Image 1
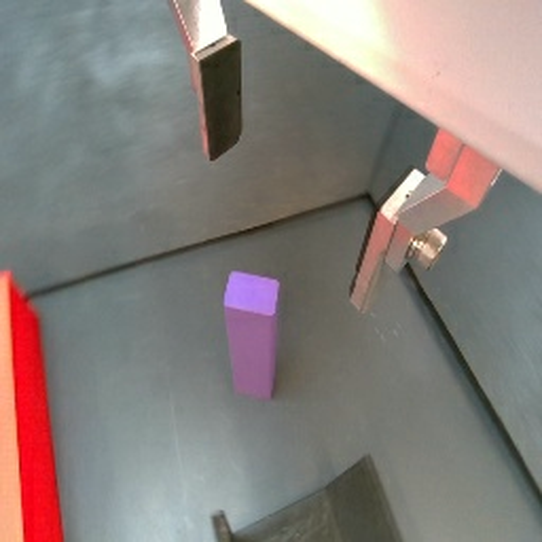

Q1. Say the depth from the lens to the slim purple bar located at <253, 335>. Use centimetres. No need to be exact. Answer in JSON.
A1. {"estimate_cm": 22}

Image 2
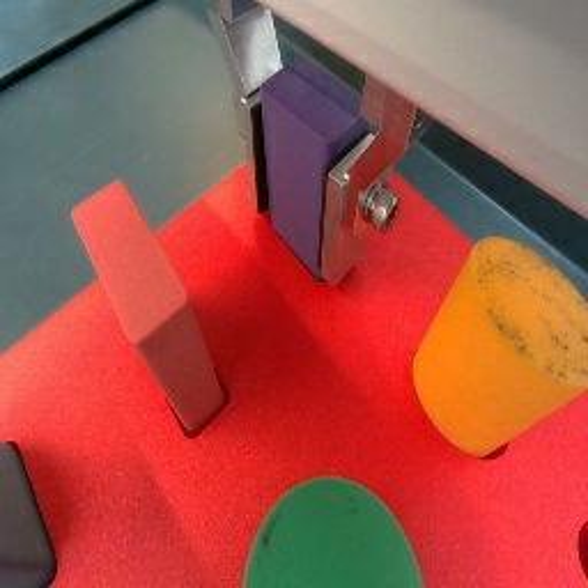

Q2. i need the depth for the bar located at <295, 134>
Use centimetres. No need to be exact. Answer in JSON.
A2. {"estimate_cm": 12}

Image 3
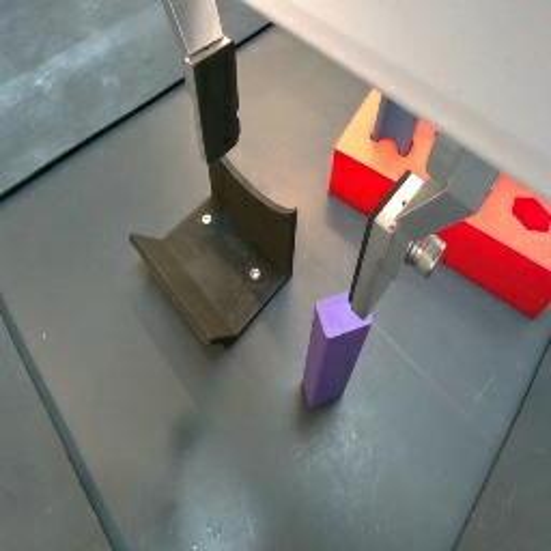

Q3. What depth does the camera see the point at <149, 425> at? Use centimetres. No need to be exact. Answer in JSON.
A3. {"estimate_cm": 28}

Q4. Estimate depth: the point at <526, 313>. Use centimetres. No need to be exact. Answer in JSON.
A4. {"estimate_cm": 32}

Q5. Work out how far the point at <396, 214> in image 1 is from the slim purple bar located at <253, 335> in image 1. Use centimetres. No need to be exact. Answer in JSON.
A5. {"estimate_cm": 13}

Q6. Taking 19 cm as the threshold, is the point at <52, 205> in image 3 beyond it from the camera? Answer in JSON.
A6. {"estimate": true}

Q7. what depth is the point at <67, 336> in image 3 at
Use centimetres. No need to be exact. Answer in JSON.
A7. {"estimate_cm": 32}

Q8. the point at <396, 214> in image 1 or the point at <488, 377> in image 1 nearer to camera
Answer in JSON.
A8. {"estimate": "point at <396, 214> in image 1"}

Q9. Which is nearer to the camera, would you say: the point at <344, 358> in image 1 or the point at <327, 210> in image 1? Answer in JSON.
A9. {"estimate": "point at <344, 358> in image 1"}

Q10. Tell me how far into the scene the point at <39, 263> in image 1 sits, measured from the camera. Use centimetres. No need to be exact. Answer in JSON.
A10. {"estimate_cm": 32}

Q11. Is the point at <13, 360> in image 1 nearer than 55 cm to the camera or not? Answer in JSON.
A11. {"estimate": true}

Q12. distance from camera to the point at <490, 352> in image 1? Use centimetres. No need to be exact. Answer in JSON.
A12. {"estimate_cm": 28}

